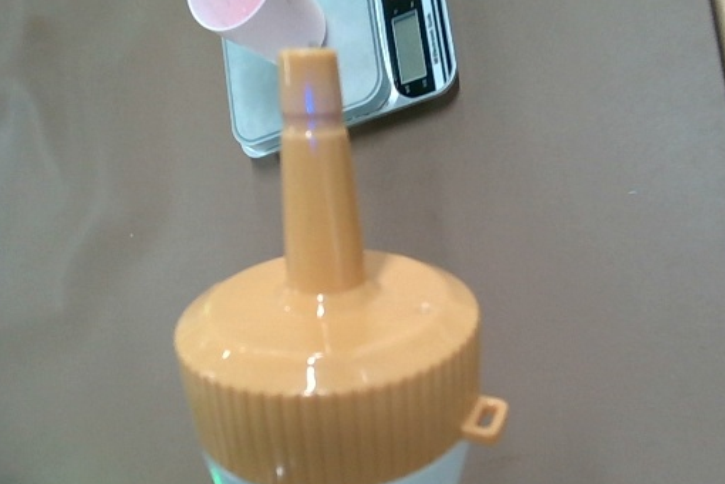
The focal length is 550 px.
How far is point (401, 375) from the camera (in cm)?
7.9
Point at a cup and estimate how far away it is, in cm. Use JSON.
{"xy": [269, 14], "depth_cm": 37.0}
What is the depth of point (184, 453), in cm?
53.4
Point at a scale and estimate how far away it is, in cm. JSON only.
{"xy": [388, 24], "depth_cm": 43.3}
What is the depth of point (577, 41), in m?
0.396
